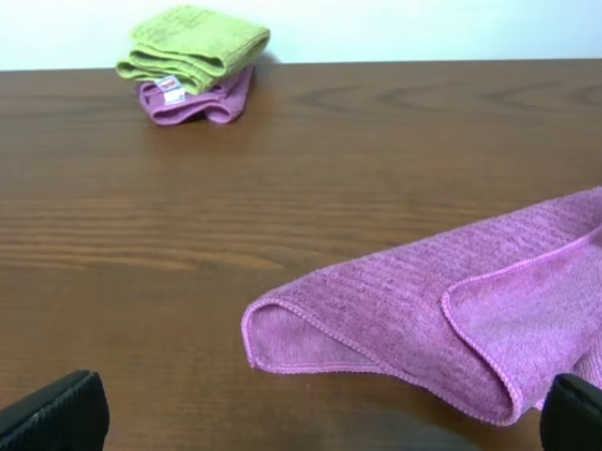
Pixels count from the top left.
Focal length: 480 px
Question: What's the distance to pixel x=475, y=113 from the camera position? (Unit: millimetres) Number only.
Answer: 475

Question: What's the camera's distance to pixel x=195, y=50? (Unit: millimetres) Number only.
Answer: 453

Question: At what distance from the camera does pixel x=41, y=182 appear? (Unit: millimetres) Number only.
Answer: 422

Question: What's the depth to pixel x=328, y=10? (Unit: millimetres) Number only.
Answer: 564

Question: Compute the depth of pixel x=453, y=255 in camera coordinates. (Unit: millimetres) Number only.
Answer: 315

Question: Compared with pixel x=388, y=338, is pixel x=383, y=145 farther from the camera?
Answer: Yes

